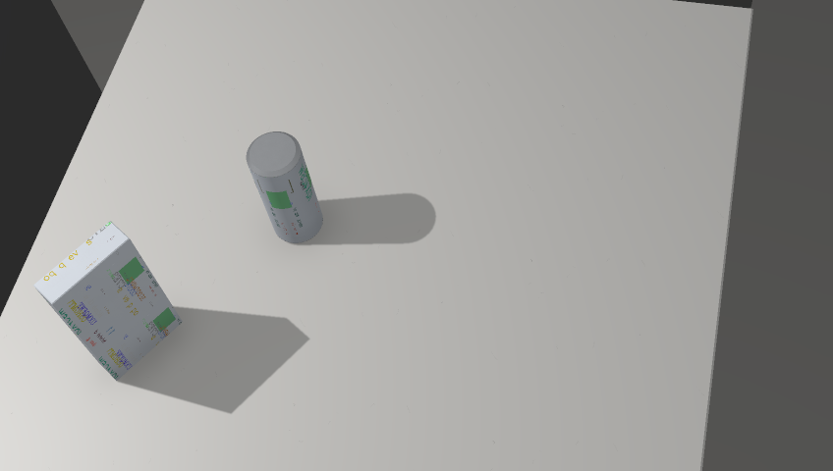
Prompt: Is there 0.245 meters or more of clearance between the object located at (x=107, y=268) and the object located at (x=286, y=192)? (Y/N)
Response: N.

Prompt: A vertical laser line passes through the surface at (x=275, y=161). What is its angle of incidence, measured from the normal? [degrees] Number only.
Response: 0

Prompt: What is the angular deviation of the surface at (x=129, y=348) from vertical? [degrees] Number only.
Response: 0

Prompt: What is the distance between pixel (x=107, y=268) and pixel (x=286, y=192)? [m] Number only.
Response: 0.188

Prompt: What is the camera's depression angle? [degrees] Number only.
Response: 59

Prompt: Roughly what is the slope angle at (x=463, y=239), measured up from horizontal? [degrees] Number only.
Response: 0

